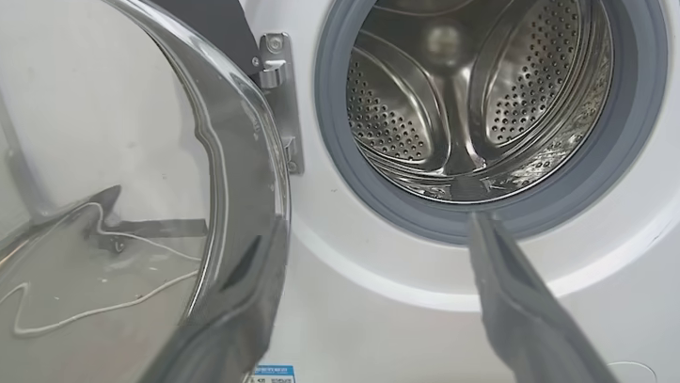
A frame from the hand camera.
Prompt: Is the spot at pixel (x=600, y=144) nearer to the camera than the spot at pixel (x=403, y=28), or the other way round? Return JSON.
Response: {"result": "spot at pixel (x=600, y=144)"}

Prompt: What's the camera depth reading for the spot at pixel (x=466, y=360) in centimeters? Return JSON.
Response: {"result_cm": 57.5}

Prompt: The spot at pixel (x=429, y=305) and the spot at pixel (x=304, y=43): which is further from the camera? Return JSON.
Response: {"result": "spot at pixel (x=429, y=305)"}

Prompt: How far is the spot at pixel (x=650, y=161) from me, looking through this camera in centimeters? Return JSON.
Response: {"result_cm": 46.0}

